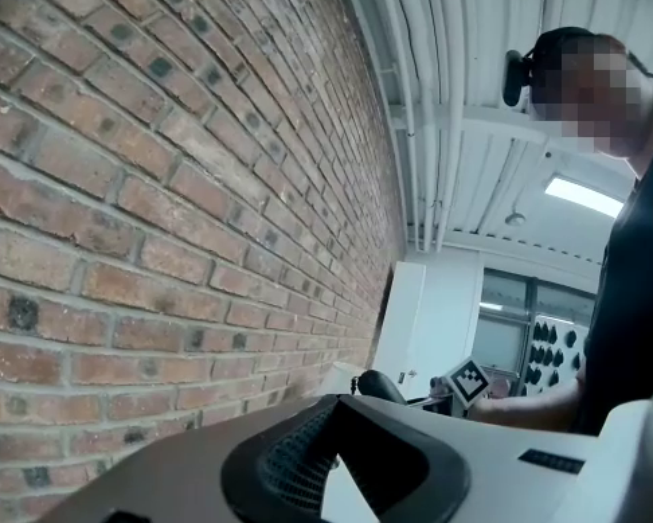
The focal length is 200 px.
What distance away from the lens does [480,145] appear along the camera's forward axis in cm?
145.9

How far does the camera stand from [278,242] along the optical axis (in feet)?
1.592

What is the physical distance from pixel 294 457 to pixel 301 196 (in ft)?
1.811

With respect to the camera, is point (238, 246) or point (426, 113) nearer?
point (238, 246)

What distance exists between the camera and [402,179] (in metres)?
1.919

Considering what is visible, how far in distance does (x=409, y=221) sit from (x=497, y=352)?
236.2 centimetres

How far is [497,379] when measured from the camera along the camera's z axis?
2063mm

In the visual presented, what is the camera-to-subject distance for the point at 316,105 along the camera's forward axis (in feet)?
1.767

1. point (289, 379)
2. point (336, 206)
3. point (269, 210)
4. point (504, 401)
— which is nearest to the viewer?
point (504, 401)

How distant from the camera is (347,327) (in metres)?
1.011

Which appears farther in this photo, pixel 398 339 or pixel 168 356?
pixel 398 339

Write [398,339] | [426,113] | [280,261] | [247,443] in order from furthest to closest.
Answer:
[398,339], [426,113], [280,261], [247,443]

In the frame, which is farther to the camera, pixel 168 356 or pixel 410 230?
pixel 410 230

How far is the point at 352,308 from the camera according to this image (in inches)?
41.65

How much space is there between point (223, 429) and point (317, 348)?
2.380 ft

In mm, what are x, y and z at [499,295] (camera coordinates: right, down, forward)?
(2701, 443, 2539)

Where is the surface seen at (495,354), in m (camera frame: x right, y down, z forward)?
(2.477, 1.279, 2.212)

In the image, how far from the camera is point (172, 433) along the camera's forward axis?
0.238 m

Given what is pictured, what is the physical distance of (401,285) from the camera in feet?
5.671

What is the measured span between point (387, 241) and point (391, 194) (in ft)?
1.240

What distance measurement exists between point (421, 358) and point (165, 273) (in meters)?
2.711

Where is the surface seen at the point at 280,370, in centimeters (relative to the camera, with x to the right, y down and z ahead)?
(-14.0, 31.7, 53.3)

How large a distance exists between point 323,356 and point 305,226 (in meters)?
0.548
